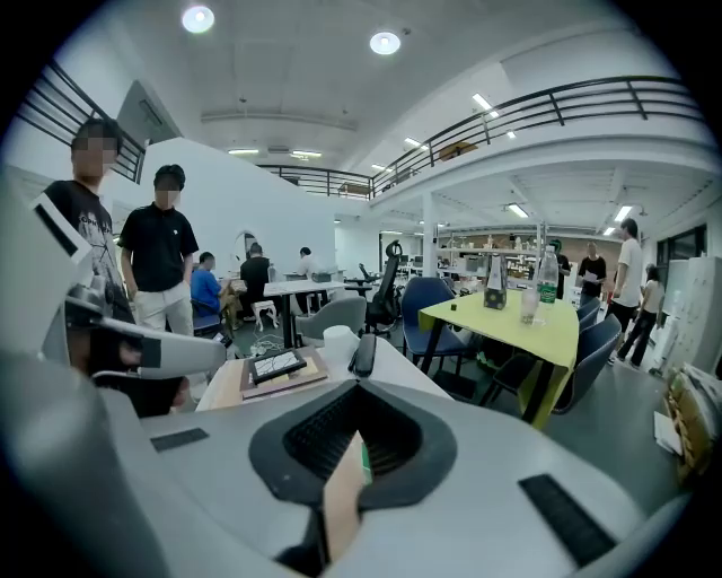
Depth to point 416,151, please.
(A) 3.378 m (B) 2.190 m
A
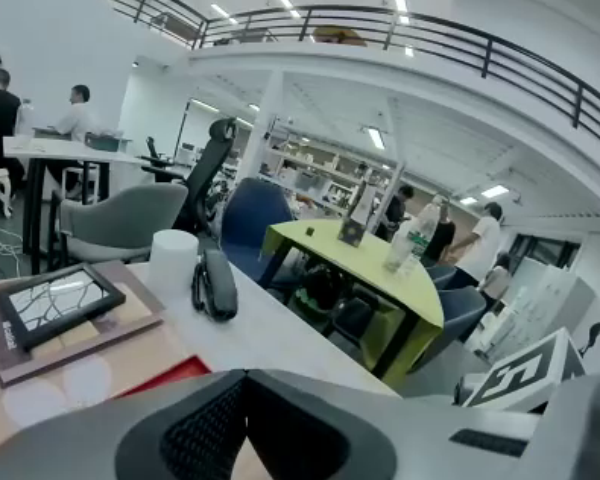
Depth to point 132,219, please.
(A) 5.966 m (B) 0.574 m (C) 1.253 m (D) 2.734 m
B
